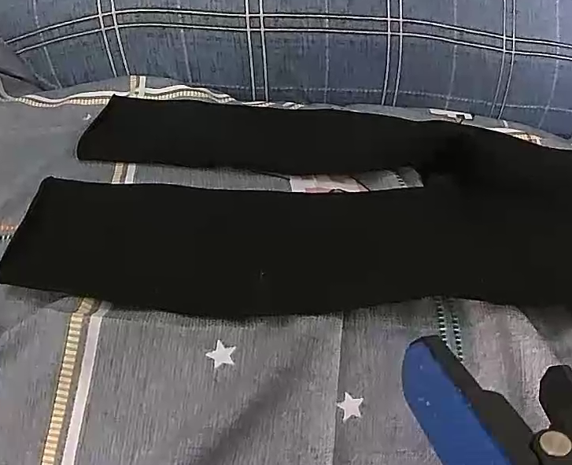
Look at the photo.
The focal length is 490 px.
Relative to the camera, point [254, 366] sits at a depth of 28cm.
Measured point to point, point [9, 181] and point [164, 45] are 24cm apart.
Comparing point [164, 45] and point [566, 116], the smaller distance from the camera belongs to point [164, 45].
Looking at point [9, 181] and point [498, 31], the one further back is point [498, 31].
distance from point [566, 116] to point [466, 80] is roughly 18cm
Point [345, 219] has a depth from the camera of 35cm.
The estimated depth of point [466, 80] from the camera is 56cm.
